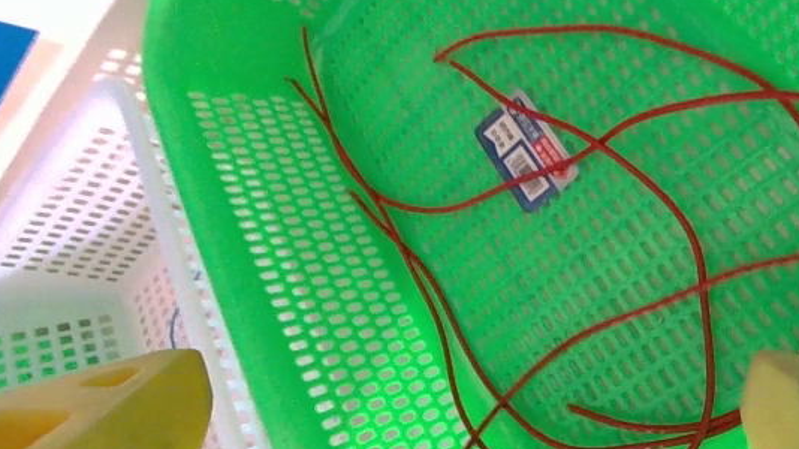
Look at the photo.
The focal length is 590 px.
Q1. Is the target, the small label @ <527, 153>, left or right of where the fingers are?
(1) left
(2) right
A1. (2)

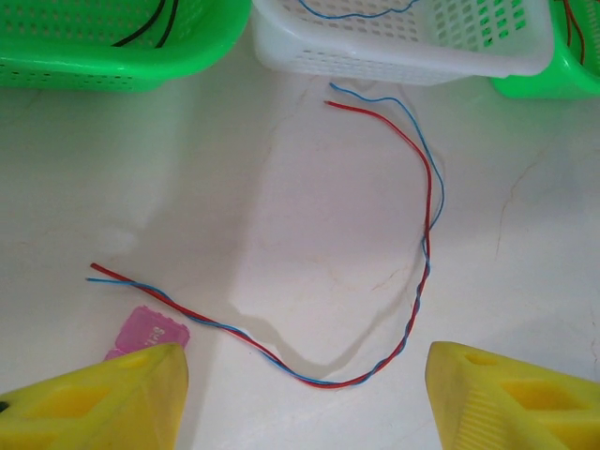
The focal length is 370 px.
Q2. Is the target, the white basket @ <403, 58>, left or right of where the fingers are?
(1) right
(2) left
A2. (1)

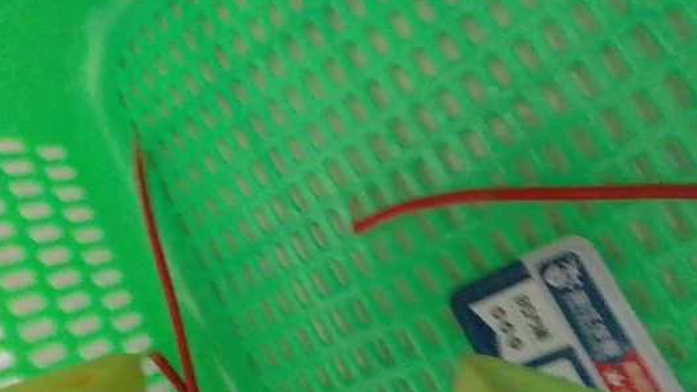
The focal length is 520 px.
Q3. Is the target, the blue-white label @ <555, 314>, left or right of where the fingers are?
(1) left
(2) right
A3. (2)

